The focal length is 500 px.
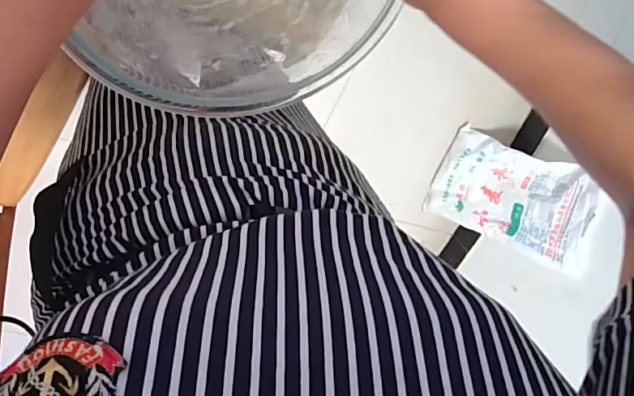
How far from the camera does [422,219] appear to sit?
1.786 m

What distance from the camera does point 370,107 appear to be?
5.749 feet

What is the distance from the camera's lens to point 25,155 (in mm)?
732

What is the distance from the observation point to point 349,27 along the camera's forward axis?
1.388 ft

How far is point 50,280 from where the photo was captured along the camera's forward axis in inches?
12.41

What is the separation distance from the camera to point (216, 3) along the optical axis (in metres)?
0.434

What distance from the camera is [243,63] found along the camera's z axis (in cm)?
42.7

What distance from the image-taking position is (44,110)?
71.3cm

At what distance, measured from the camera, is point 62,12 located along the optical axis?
25.5 centimetres
